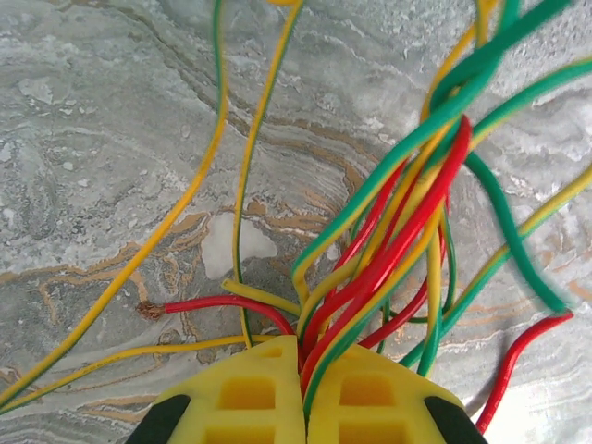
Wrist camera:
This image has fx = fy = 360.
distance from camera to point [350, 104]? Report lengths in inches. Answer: about 4.5 in
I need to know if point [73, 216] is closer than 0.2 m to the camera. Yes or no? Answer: yes
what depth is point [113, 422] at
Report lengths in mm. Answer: about 98 mm
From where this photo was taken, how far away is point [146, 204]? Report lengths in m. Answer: about 0.106 m
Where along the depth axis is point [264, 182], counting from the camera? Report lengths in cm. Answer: about 11.0 cm
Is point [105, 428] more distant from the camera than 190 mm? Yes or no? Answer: no
